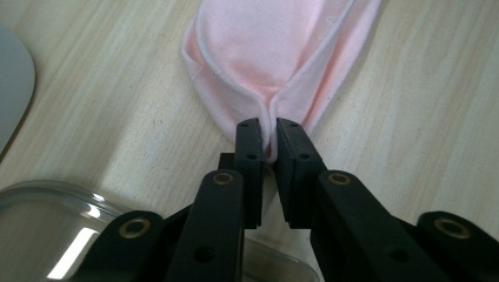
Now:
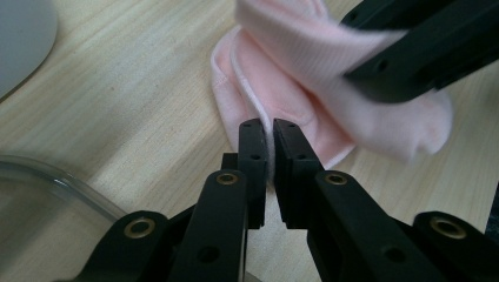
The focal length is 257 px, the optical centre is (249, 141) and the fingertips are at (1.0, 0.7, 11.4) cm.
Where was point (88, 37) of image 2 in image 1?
[62, 60]
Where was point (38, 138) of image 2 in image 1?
[48, 160]
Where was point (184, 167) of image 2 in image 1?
[172, 154]
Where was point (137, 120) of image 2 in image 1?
[121, 123]
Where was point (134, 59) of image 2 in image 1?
[105, 67]
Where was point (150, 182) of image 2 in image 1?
[145, 176]
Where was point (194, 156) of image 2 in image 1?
[180, 142]
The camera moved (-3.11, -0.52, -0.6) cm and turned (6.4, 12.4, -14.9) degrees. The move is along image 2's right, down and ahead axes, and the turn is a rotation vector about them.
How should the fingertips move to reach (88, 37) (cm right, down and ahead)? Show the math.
Match in image 1: (62, 60)
Lens distortion: small
With the camera's turn undone = (62, 60) rotated by (-6.4, -12.4, 14.9) degrees = (2, 18)
Disparity in x = 2 - 88 = -86 px
Pixels from centre = 2 - 249 = -247 px
Depth = (focal length * move right - pixels from centre * move ahead) / disparity = (257 * (-3.11) - (-247) * (-0.6)) / (-86) = (-799.27 - 148.2) / (-86) = -947.47 / (-86) = 11.0 cm
Right of the camera = (x - centre x) * depth / focal length = (88 - 249) * 11.0 / 257 = -6.9 cm
Down from the camera = (y - centre y) * depth / focal length = (37 - 141) * 11.0 / 257 = -4.5 cm
Offset = (right, down, depth) - fingertips = (-6.9, -4.5, 11.0) - (1.0, 0.7, 11.4) = (-7.9, -5.2, -0.4) cm
Between the fingers? no
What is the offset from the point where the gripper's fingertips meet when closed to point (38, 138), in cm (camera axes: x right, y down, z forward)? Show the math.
Match in image 1: (48, 160)
Lens distortion: small
With the camera's turn undone = (48, 160) rotated by (-6.4, -12.4, 14.9) degrees = (-64, 123)
Disparity in x = -64 - 38 = -102 px
Pixels from centre = -64 - 249 = -313 px
Depth = (focal length * move right - pixels from centre * move ahead) / disparity = (257 * (-3.11) - (-313) * (-0.6)) / (-102) = (-799.27 - 187.8) / (-102) = -987.07 / (-102) = 9.7 cm
Right of the camera ~ -8.1 cm
Down from the camera ~ -0.1 cm
Offset = (right, down, depth) - fingertips = (-8.1, -0.1, 9.7) - (1.0, 0.7, 11.4) = (-9.1, -0.8, -1.7) cm
Between the fingers? no
